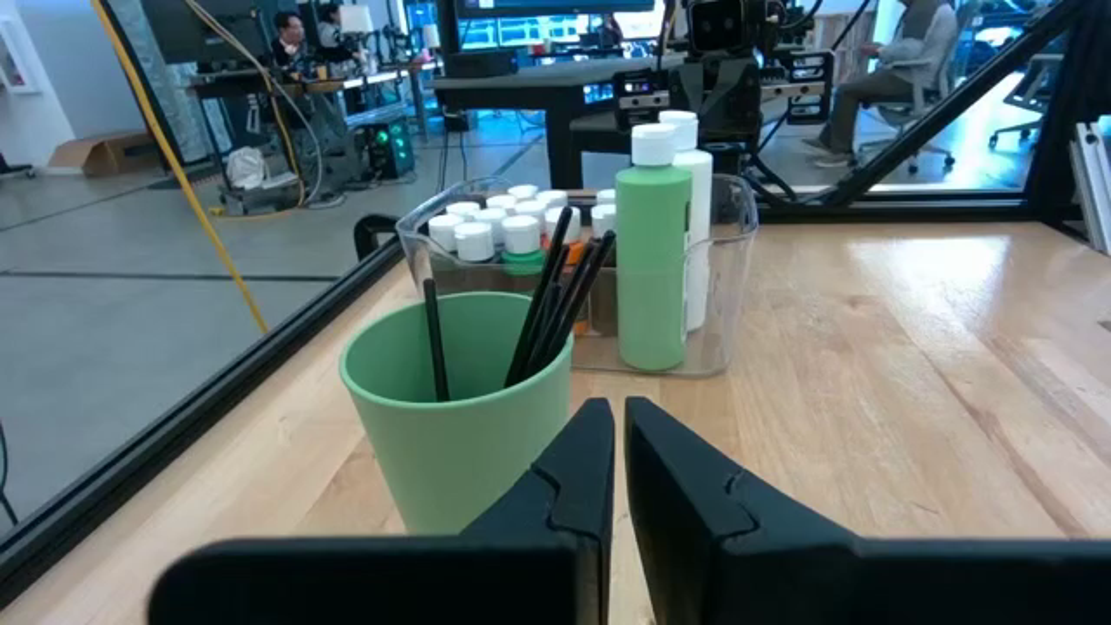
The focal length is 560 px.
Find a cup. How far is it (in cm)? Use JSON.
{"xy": [457, 448], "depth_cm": 18.7}
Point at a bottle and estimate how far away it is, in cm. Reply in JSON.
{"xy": [653, 183], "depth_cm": 34.4}
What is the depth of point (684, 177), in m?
0.346
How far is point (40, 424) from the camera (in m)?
1.832
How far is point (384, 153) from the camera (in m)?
4.580
